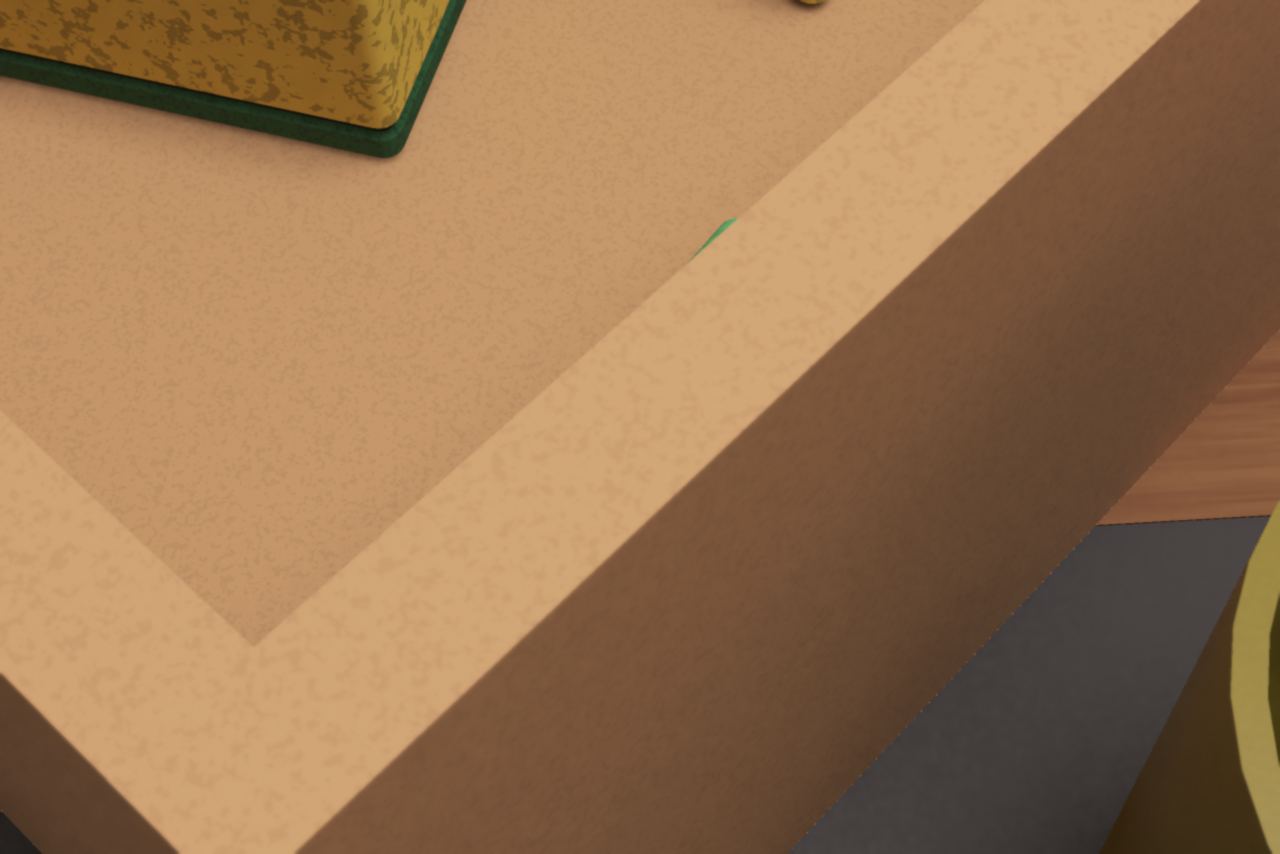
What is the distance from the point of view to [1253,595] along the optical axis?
0.581 feet

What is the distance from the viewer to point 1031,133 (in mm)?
172

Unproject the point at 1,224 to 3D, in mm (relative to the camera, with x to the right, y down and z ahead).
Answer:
(-95, -30, 314)

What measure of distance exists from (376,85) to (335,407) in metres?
0.05

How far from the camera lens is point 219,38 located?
11.97 inches

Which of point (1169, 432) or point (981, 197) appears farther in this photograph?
point (1169, 432)

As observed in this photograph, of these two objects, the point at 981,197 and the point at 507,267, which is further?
the point at 507,267

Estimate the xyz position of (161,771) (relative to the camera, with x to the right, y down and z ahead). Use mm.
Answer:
(-33, 23, 144)

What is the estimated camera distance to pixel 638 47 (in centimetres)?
33.0

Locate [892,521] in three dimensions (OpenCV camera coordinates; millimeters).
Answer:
(25, 9, 206)

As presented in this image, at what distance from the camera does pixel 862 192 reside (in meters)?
0.17

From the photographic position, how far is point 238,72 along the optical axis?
0.31m

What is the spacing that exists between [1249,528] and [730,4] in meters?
0.12

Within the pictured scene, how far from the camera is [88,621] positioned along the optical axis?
15.0cm

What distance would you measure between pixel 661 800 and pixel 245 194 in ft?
0.48

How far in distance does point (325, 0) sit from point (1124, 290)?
0.12 meters

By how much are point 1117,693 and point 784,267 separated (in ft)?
0.43

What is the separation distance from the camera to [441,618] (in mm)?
149

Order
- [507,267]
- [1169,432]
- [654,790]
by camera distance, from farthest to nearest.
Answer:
[507,267]
[1169,432]
[654,790]

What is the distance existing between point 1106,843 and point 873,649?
0.113 feet

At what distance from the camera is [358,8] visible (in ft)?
0.95

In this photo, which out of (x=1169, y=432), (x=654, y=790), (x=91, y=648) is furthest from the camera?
(x=1169, y=432)
